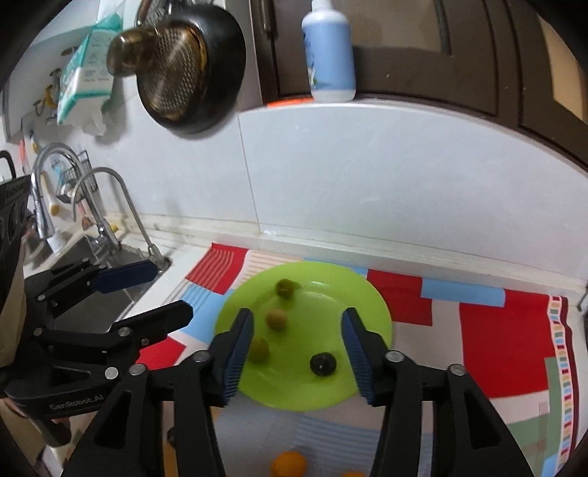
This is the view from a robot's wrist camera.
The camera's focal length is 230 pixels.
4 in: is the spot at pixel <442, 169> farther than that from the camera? yes
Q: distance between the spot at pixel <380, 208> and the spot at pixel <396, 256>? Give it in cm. 7.5 cm
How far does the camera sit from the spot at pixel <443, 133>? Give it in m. 0.190 m
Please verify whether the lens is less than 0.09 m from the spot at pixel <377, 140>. no
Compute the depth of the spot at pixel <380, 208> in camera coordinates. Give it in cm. 28.3 cm
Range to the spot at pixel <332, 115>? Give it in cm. 22.8 cm
